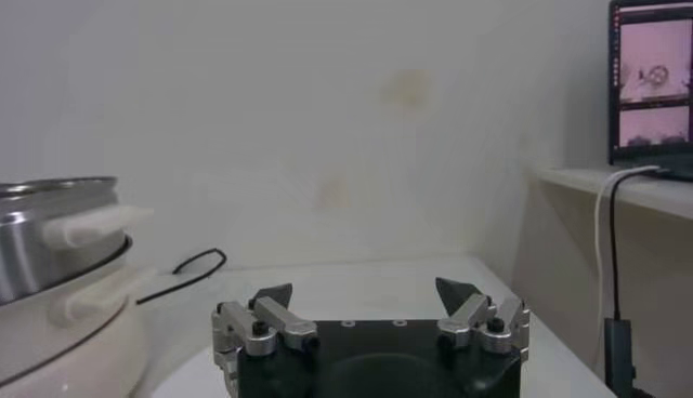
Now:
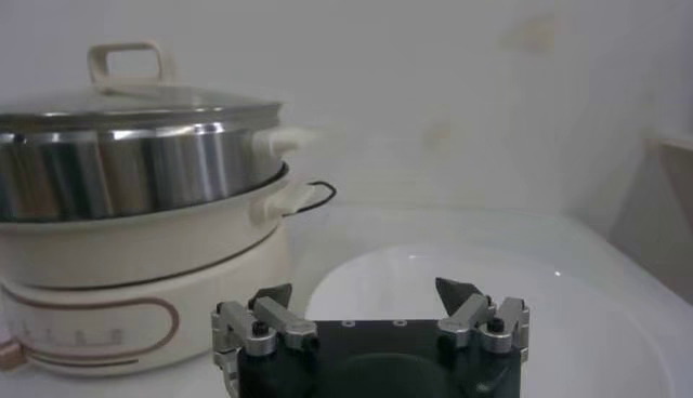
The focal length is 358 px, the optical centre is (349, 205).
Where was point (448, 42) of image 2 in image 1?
[329, 99]
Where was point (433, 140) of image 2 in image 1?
[328, 194]
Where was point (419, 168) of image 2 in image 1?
[318, 223]
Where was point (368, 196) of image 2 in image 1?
[270, 257]
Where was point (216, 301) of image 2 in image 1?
out of view
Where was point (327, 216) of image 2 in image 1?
[222, 285]
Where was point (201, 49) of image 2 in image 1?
[75, 120]
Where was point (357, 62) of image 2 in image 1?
[241, 123]
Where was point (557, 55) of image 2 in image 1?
[432, 105]
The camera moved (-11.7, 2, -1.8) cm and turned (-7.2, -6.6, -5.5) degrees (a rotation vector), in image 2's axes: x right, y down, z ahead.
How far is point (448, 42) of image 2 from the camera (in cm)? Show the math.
In image 1: (329, 99)
Lens distortion: small
Corrected for the turn = (329, 99) rotated by (7.2, 6.6, 5.5) degrees = (383, 48)
Shift in x = 383 - 448 = -65 px
Pixels from centre = 383 - 349 = 34 px
Depth = (focal length * move right - pixels from centre * move ahead) / shift = (358 * (-11.7) - 34 * (-1.8)) / (-65) = (-4188.6 - (-61.2)) / (-65) = -4127.4 / (-65) = 63.5 cm
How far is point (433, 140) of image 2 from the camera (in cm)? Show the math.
In image 1: (328, 194)
Lens distortion: small
Corrected for the turn = (328, 194) rotated by (7.2, 6.6, 5.5) degrees = (373, 149)
Shift in x = 373 - 433 = -60 px
Pixels from centre = 373 - 349 = 24 px
Depth = (focal length * move right - pixels from centre * move ahead) / shift = (358 * (-11.7) - 24 * (-1.8)) / (-60) = (-4188.6 - (-43.2)) / (-60) = -4145.4 / (-60) = 69.1 cm
